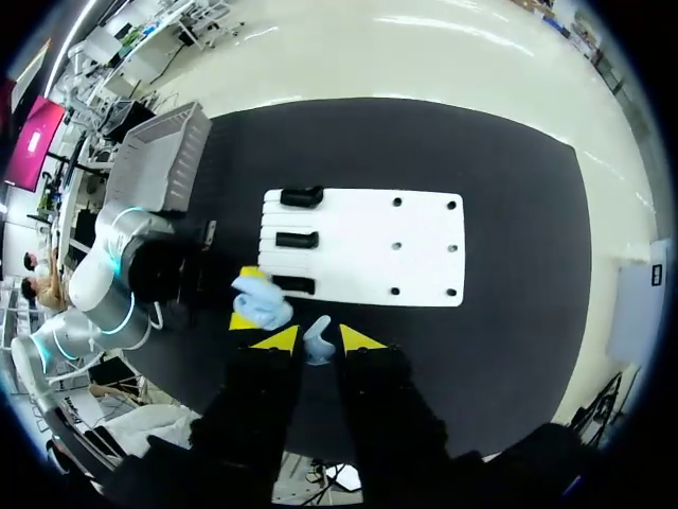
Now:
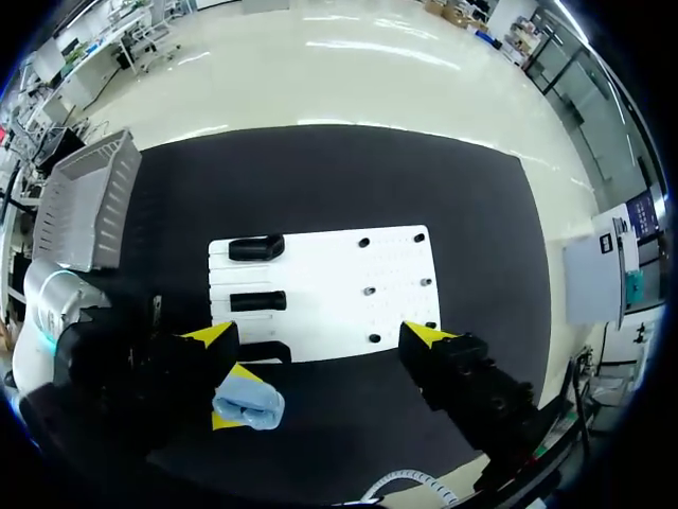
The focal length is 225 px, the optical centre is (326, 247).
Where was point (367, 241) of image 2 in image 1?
[399, 200]
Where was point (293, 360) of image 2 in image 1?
[321, 296]
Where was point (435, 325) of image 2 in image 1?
[456, 293]
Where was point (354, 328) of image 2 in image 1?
[377, 277]
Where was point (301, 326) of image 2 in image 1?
[331, 268]
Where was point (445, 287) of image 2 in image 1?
[472, 261]
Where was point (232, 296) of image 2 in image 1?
[277, 234]
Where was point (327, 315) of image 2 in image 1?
[355, 261]
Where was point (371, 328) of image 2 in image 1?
[393, 281]
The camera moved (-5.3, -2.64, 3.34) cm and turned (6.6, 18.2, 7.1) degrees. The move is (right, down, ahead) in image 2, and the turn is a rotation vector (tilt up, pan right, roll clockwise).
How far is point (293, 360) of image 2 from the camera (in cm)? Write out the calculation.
In image 1: (321, 296)
Lens distortion: too large to triangulate
Depth by eye ≈ 24.2 cm
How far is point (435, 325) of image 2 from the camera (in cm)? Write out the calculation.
In image 1: (456, 293)
Lens distortion: too large to triangulate
Depth by eye ≈ 25.9 cm
